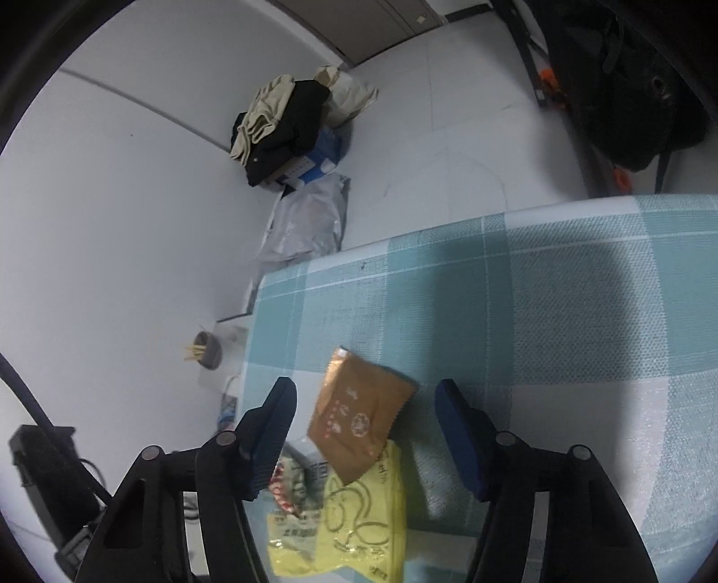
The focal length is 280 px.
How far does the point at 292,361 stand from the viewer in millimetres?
192

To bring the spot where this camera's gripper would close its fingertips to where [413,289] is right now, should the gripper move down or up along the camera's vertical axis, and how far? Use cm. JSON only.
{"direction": "up", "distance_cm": 4.8}

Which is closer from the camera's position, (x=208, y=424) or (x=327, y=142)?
(x=208, y=424)

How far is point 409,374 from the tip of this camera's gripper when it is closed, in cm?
2.1

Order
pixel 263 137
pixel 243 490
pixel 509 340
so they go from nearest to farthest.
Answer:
pixel 243 490 → pixel 509 340 → pixel 263 137

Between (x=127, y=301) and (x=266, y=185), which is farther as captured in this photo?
(x=266, y=185)

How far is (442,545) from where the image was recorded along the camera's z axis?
3.64 inches

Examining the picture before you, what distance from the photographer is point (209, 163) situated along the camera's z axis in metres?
0.85

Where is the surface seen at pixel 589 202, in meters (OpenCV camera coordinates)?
(0.106, -0.052, 0.092)

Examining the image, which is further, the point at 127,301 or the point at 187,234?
the point at 187,234

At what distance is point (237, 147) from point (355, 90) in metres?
0.61

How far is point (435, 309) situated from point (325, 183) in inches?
34.90

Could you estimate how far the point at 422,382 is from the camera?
0.418 ft

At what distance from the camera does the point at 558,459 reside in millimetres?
63

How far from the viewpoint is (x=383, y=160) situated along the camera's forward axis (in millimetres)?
872

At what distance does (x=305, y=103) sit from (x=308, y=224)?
0.49 meters

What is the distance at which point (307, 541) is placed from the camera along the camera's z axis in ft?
0.39

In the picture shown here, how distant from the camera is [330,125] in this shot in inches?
43.79

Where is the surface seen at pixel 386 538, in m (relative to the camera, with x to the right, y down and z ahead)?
(0.009, 0.098, 0.091)

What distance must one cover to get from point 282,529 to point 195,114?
1329mm

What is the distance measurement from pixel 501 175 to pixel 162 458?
756mm

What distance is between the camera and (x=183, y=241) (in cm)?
79.7

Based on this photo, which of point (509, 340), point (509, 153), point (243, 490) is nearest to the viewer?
point (243, 490)

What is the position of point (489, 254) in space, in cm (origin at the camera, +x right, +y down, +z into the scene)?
(5.9, -2.7, 12.2)

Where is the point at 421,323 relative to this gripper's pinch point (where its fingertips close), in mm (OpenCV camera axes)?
(26, -31, 7)

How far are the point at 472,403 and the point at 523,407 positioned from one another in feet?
0.08

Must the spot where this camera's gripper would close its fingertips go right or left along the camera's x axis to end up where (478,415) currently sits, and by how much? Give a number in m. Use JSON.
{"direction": "right", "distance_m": 0.038}
